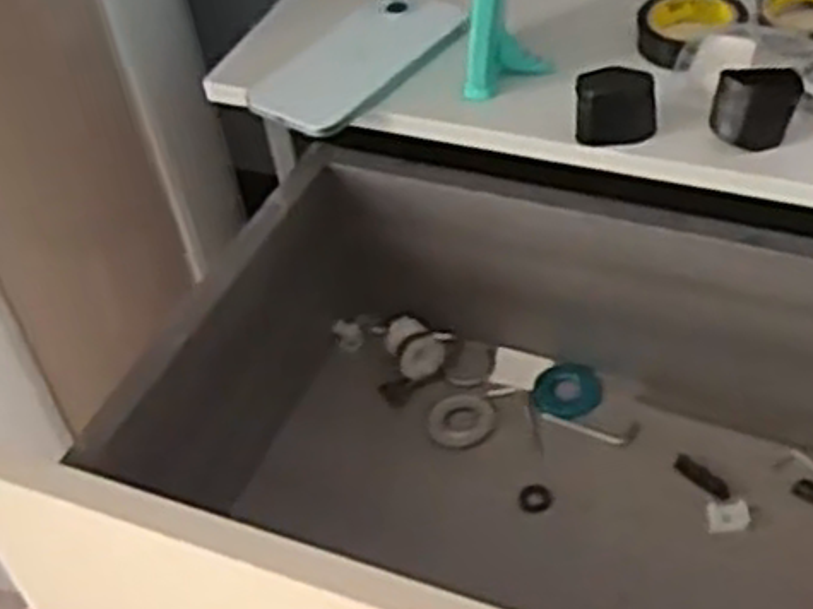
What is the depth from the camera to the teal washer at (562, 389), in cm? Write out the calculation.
Opposite edges: (531, 393), (603, 393)
True span across the line of sight ≈ 4.8 cm
Span in the image = 603 − 531 = 72 px
Focal length ≈ 1200 px
Depth = focal length × true span / span in the image = 1200 × 4.8 / 72 = 80.0 cm
